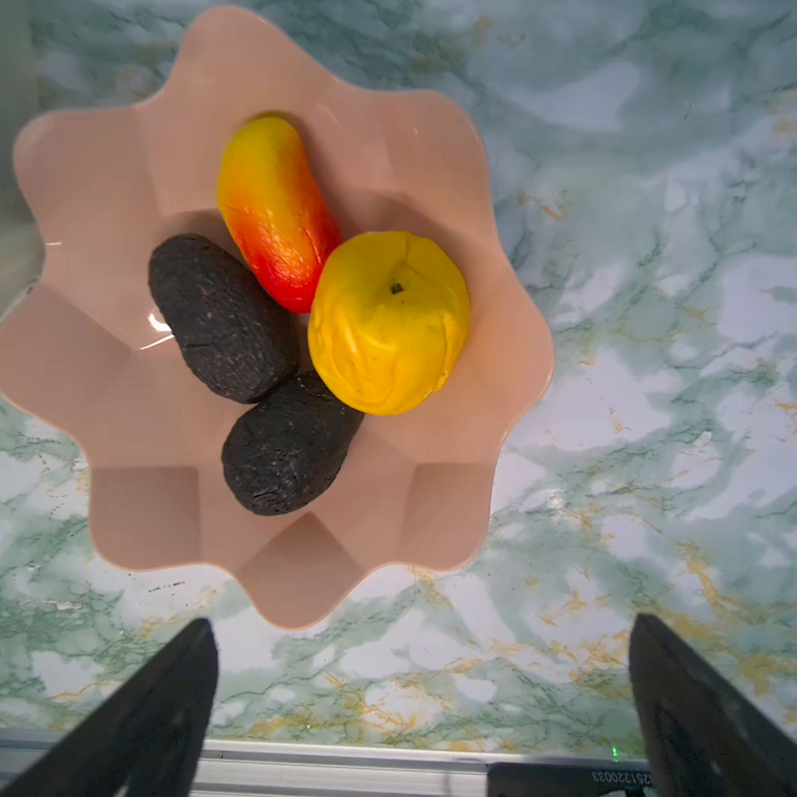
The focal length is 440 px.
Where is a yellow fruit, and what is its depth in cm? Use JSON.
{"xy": [386, 322], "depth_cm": 17.5}
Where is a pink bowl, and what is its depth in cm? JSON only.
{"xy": [132, 524], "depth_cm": 22.7}
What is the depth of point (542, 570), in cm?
28.6
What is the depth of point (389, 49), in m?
0.228
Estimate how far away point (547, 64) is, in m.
0.226
